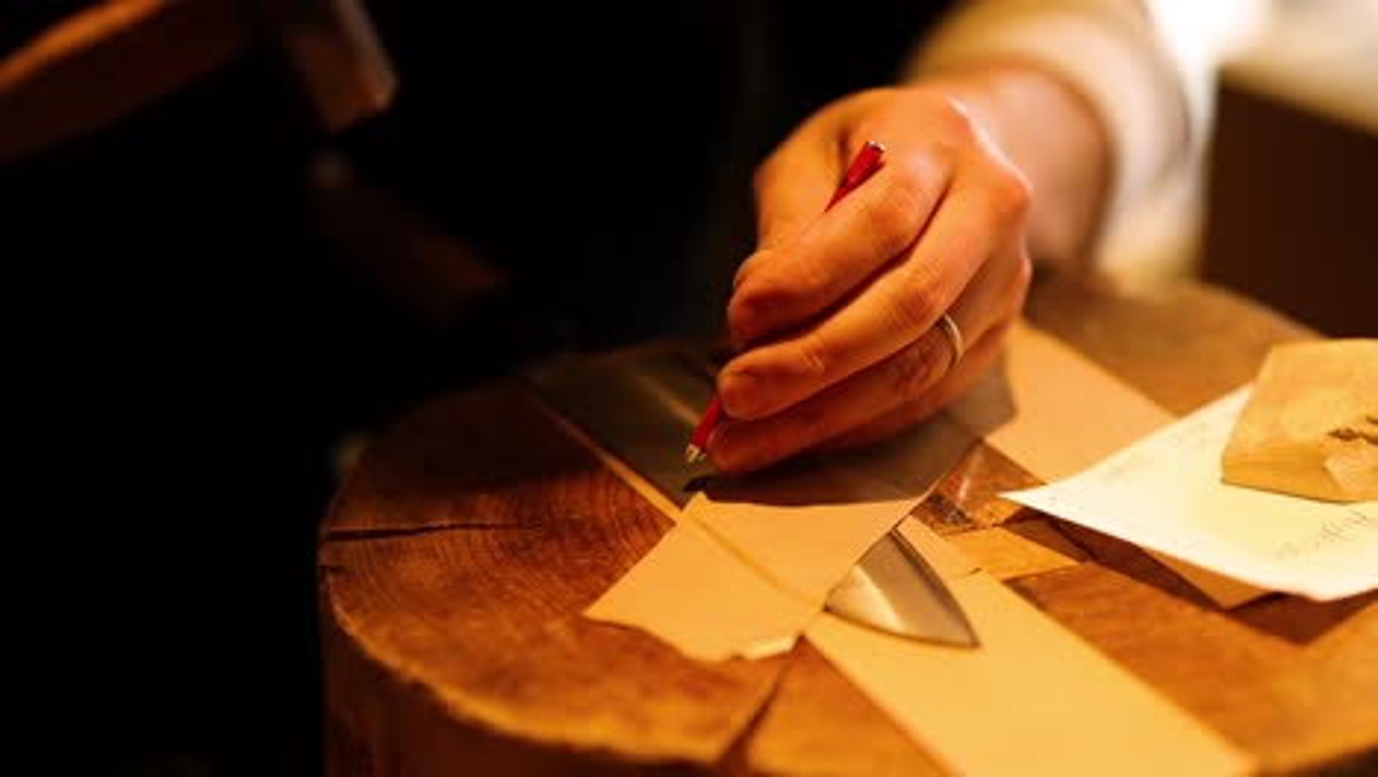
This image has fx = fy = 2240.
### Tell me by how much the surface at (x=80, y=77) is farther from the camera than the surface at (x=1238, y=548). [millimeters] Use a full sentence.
The surface at (x=80, y=77) is farther from the camera than the surface at (x=1238, y=548) by 147 mm.

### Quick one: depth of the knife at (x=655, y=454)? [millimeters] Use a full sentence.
The camera sees the knife at (x=655, y=454) at a depth of 709 mm.

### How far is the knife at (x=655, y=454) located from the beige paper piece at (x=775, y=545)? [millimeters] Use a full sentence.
The vector from the knife at (x=655, y=454) to the beige paper piece at (x=775, y=545) has a length of 71 mm.

